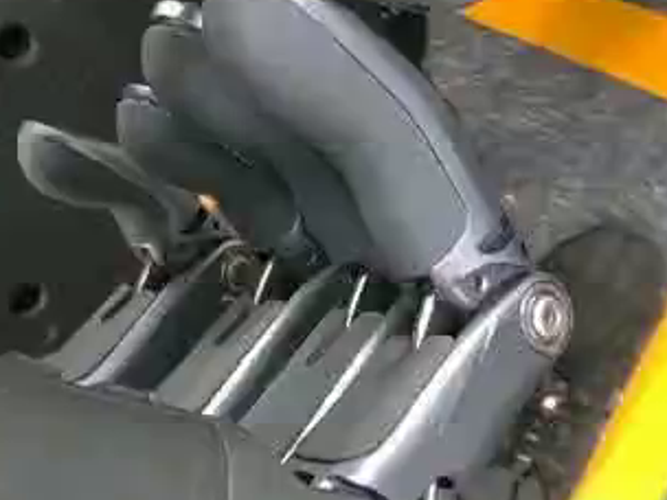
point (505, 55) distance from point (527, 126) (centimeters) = 7
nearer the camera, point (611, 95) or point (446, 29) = point (611, 95)
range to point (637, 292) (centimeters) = 64
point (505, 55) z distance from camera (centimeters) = 77
